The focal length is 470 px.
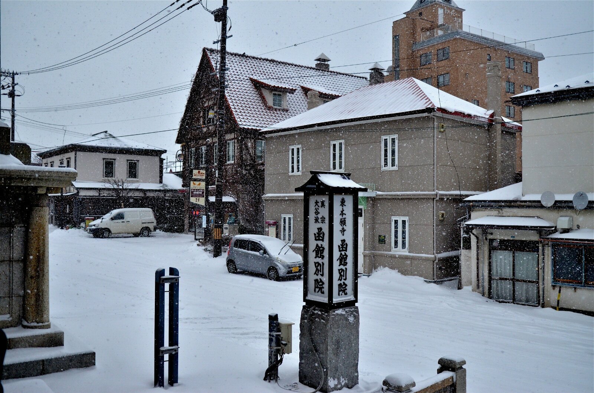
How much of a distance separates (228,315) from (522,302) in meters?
10.1

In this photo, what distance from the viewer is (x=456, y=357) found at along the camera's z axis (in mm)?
7535

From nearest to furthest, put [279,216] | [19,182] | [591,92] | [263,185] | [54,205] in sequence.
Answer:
[19,182]
[591,92]
[279,216]
[263,185]
[54,205]

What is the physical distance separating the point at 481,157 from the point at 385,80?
3705 centimetres

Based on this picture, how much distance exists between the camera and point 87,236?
33312mm

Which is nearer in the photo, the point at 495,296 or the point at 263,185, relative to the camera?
the point at 495,296

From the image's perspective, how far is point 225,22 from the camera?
23281 mm

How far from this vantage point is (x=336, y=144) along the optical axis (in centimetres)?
2206

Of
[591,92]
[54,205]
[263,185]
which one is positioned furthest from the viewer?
[54,205]

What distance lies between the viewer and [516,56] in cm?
5334

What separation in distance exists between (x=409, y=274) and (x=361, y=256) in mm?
2315

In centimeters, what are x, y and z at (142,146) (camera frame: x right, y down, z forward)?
(-1370, -443, 4119)

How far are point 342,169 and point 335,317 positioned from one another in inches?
603

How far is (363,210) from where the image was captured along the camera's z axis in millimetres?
20547

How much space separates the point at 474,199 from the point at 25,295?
15003 millimetres

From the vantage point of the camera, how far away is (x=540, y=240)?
50.5ft

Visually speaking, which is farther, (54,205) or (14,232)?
(54,205)

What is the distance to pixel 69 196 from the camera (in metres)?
39.8

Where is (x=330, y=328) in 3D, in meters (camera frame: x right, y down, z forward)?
(0.49, 1.96, 6.91)

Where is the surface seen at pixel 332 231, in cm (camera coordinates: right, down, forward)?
(56, 55, 727)

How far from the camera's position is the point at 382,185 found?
20.2m

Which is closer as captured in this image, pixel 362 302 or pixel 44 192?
pixel 44 192

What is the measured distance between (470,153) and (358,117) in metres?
5.13
